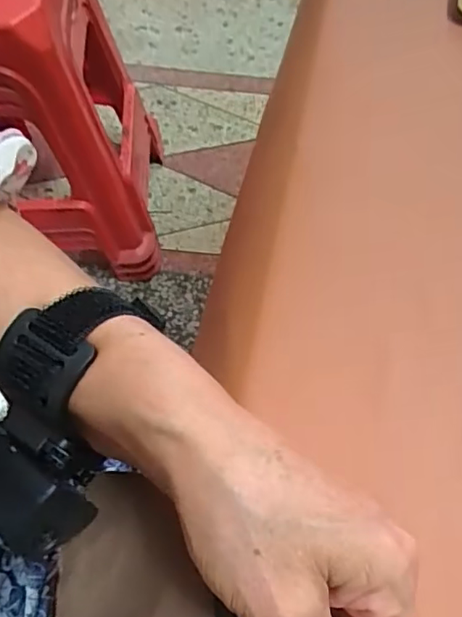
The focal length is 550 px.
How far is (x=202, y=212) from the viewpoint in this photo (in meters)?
1.446

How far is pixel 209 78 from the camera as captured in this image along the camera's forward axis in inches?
73.73

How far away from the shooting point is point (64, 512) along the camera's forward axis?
224 millimetres

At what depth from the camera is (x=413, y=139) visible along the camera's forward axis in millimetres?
357

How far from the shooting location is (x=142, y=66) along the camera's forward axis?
1.875 m

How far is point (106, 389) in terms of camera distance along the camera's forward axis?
0.631 ft

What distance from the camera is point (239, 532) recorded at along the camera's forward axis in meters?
0.154

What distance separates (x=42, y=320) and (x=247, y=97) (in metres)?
1.663

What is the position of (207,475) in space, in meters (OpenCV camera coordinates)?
(-0.007, 0.054, 0.164)

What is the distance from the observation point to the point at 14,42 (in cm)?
88.3

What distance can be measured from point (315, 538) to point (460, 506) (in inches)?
4.37

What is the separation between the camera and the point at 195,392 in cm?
18.3

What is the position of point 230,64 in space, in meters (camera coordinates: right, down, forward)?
(0.017, -0.760, 1.972)

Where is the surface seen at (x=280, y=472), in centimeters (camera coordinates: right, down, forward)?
(1.6, 5.4, 16.6)
